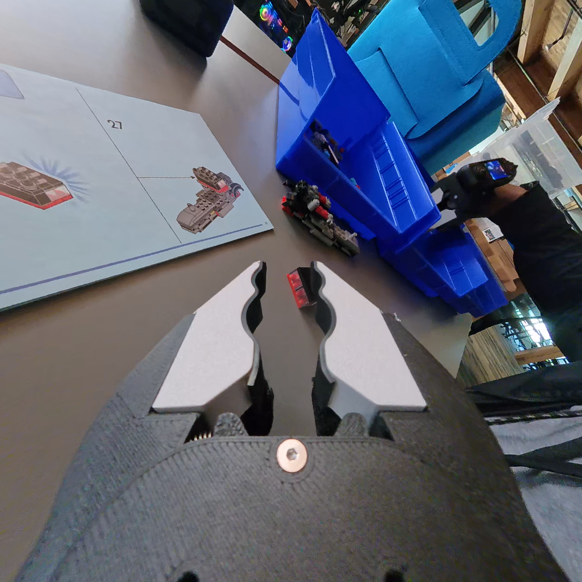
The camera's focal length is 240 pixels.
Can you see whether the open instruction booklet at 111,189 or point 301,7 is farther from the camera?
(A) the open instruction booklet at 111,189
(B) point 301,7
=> B
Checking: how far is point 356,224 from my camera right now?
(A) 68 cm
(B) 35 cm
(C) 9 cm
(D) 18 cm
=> B
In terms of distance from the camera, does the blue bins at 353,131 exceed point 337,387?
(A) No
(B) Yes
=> B
